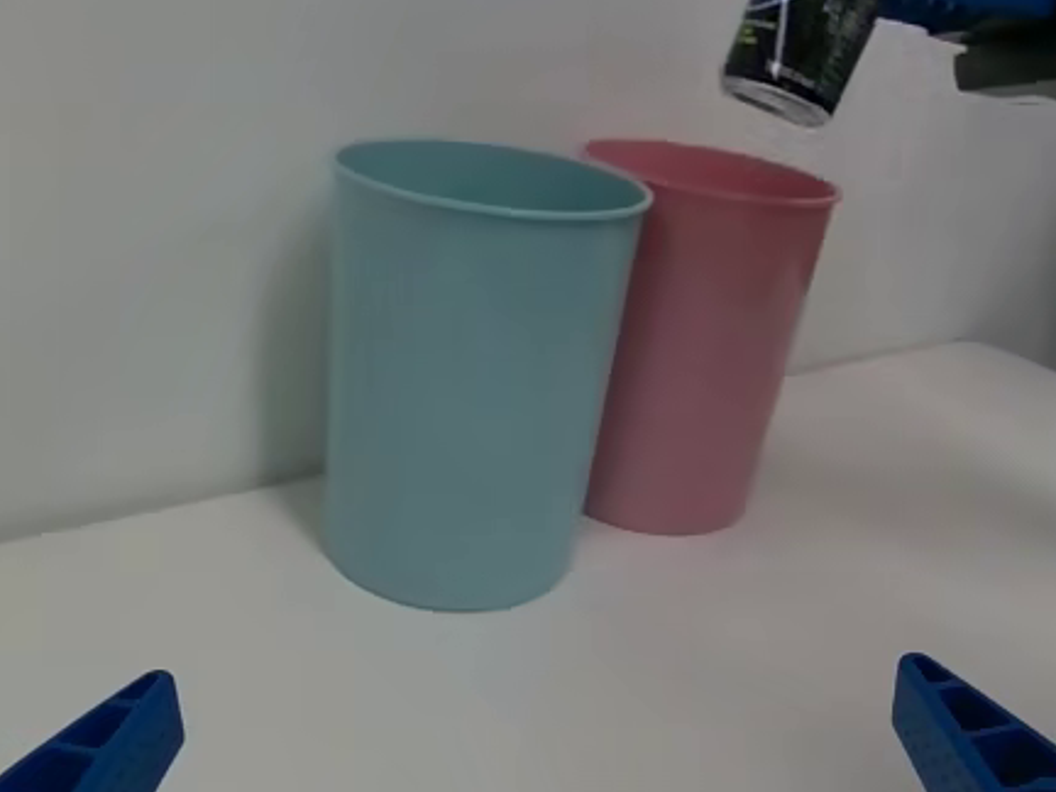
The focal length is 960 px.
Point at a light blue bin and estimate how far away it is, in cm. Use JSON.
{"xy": [475, 331], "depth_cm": 43.0}
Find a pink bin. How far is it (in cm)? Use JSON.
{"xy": [722, 272], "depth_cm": 52.2}
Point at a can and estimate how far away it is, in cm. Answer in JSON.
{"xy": [795, 42], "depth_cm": 39.6}
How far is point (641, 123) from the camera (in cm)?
65.7
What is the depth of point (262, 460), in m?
0.586
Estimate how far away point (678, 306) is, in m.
0.529
